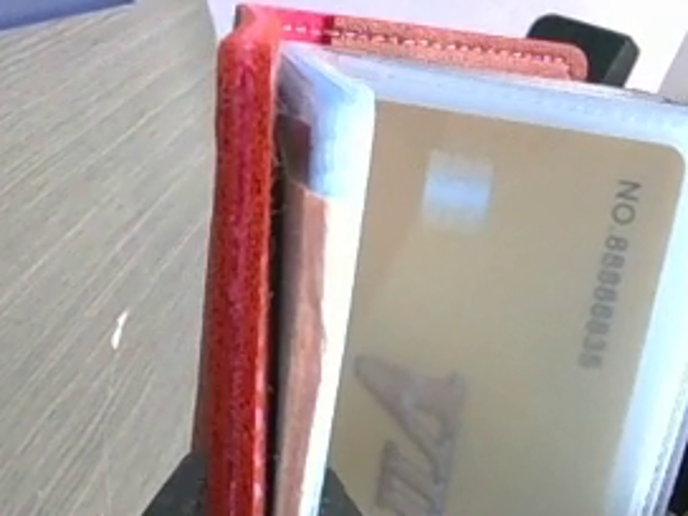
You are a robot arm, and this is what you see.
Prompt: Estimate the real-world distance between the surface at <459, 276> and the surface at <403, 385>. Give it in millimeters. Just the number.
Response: 15

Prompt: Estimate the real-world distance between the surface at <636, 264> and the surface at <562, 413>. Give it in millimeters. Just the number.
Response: 20

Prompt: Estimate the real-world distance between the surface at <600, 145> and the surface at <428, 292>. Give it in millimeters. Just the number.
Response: 24

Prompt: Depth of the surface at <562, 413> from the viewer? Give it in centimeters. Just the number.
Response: 13.1

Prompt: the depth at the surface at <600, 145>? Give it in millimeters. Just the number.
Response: 119

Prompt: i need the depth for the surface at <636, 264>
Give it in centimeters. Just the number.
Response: 12.4

